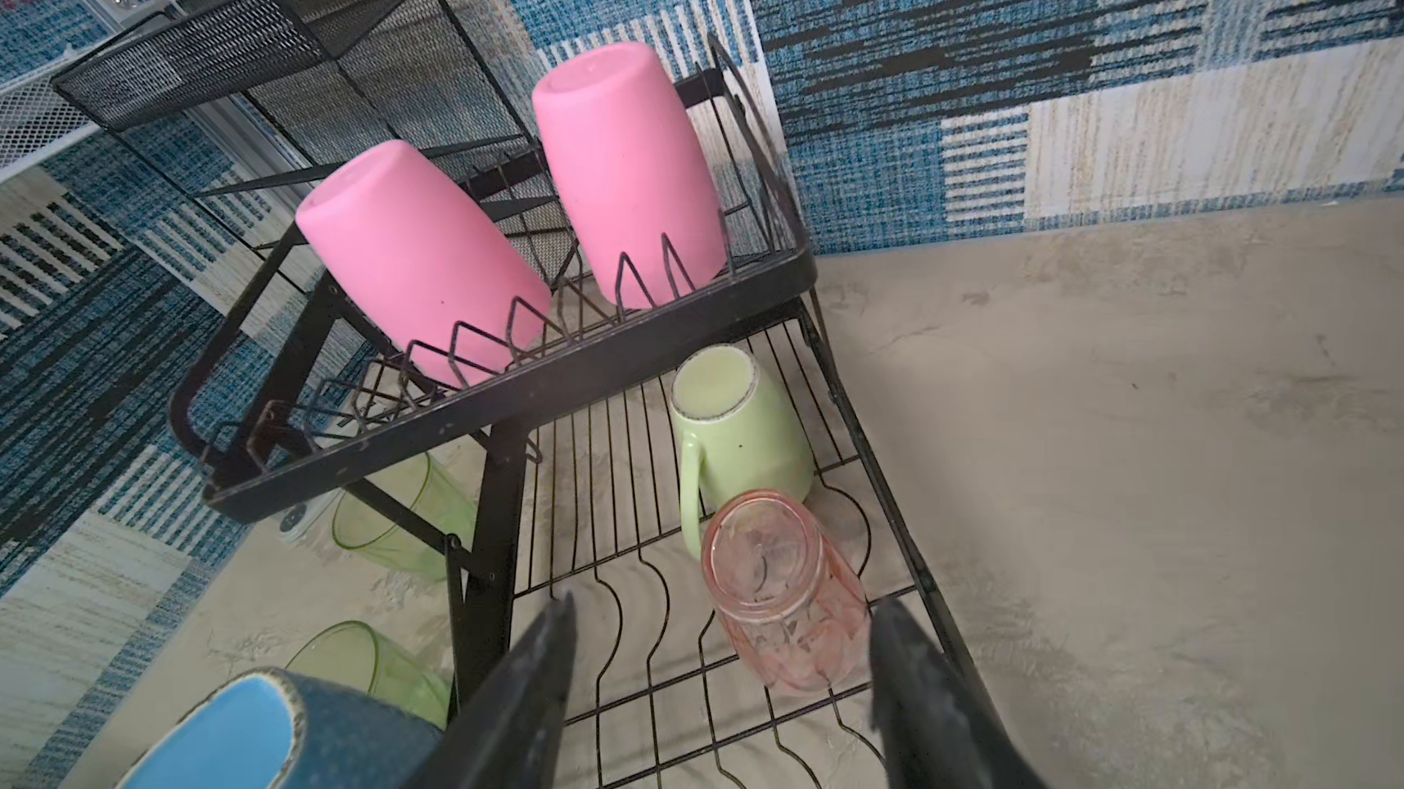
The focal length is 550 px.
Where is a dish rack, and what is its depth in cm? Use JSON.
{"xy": [582, 475], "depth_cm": 48.7}
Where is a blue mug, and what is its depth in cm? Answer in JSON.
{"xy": [287, 747], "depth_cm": 15.9}
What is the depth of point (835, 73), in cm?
48.5
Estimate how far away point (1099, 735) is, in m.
0.281
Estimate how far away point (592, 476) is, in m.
0.483
